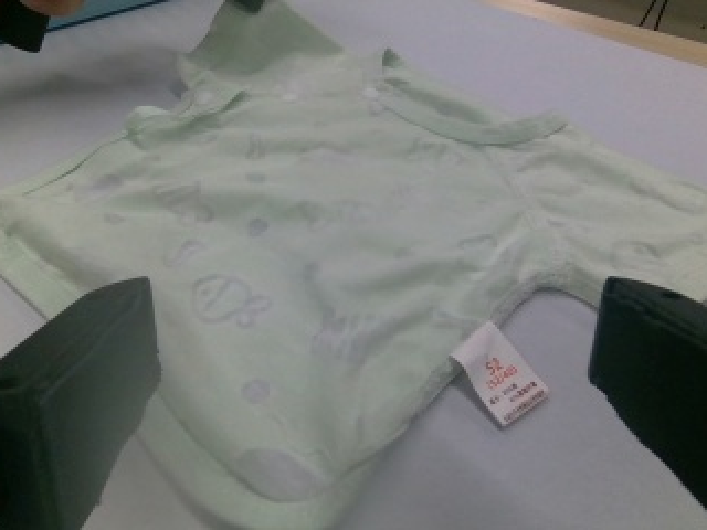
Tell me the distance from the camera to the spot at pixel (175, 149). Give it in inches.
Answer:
~8.9 in
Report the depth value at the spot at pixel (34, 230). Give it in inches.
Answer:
~7.6 in
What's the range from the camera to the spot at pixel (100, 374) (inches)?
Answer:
~2.6 in
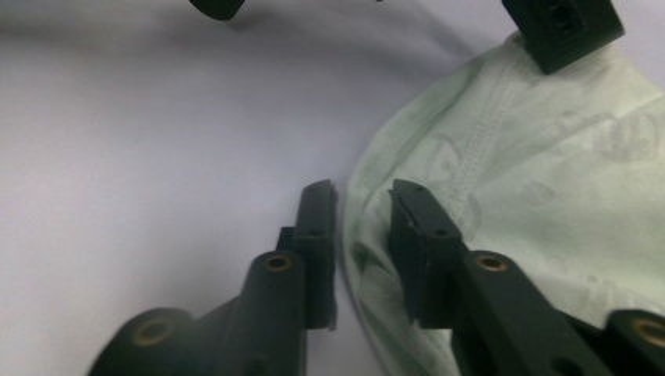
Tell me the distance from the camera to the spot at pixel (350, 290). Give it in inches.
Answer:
~3.5 in
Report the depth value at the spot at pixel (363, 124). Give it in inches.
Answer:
~5.2 in
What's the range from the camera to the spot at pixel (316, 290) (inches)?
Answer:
~2.8 in
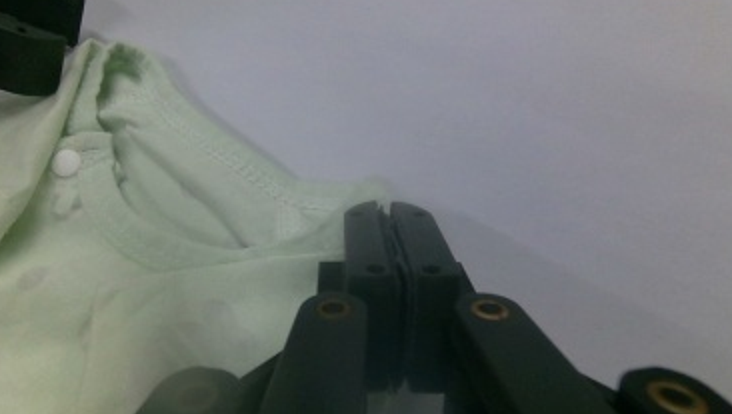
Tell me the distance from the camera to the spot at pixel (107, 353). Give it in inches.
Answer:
~3.3 in
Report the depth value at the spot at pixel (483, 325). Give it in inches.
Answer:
~2.6 in
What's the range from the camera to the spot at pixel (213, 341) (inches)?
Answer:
~3.3 in
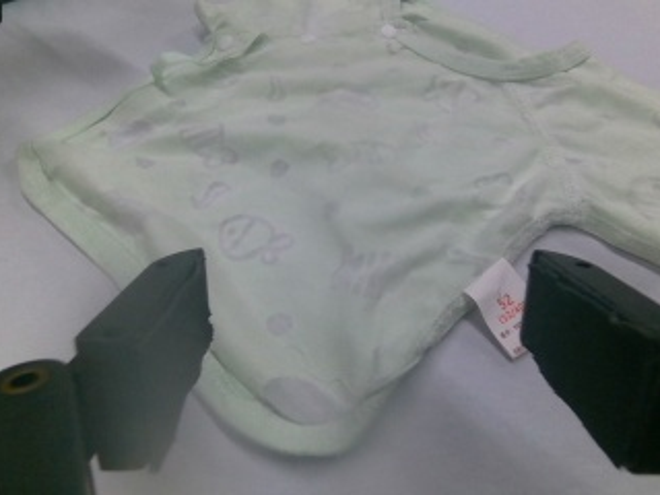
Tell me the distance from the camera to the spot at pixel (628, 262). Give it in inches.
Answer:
~6.1 in
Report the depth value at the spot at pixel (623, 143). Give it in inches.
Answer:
~7.5 in
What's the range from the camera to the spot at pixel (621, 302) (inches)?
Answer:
~2.9 in
